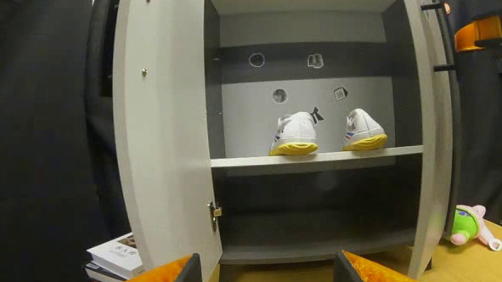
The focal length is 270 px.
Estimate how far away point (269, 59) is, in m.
0.707
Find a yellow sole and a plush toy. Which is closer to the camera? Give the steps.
Yellow sole: pixel (375, 142), depth: about 42.9 cm
Plush toy: pixel (469, 227), depth: about 49.9 cm
Depths: 42.9 < 49.9
Closer to the camera: yellow sole
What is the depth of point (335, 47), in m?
0.699
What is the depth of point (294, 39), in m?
0.703
